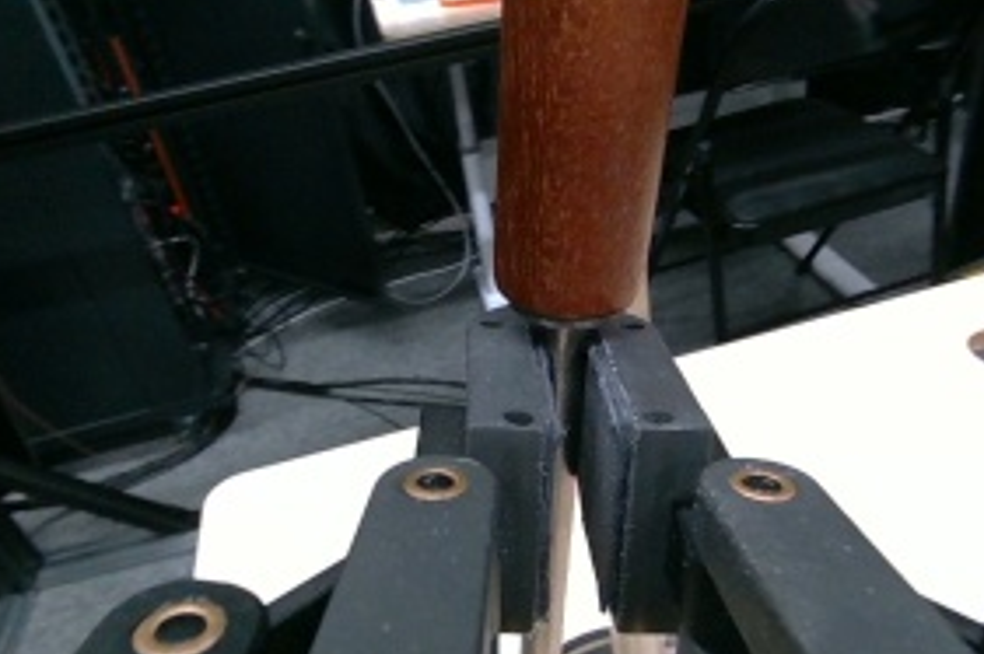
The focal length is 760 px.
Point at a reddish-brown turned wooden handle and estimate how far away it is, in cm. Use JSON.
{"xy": [593, 1], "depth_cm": 8.0}
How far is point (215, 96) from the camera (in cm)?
95.3
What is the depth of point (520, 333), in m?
0.102
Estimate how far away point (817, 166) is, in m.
1.237
